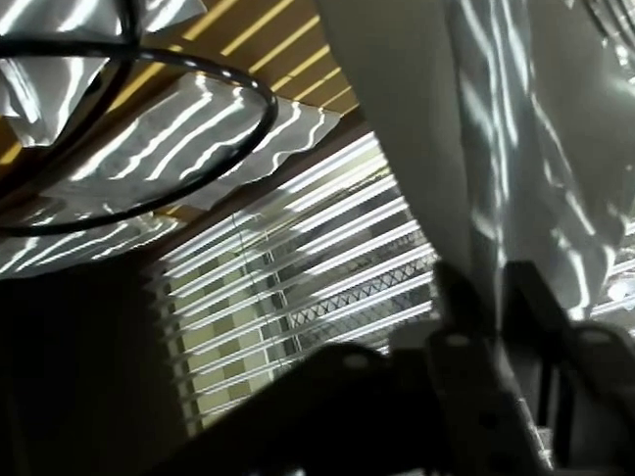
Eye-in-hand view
Depth reading at the point at (62,231)? No need to be exact. 0.58 metres.
I want to know how far the point at (272,214) is from the camera. No need to be exact. 0.67 metres.
Range to the point at (157,342)? No need to be exact. 0.79 metres.
Distance of the point at (292,97) relative to the point at (289,148)? No need to be exact. 0.08 metres.
So how far away from us is the point at (264,357) in this picture? No need to be exact. 0.70 metres.
please estimate depth for the point at (292,97)
No need to be exact. 0.51 metres.
what depth is the point at (289,148) at
No need to be exact. 0.58 metres.
Measure the point at (264,357) to the point at (157,342), straight line. No need to be exact. 0.16 metres.
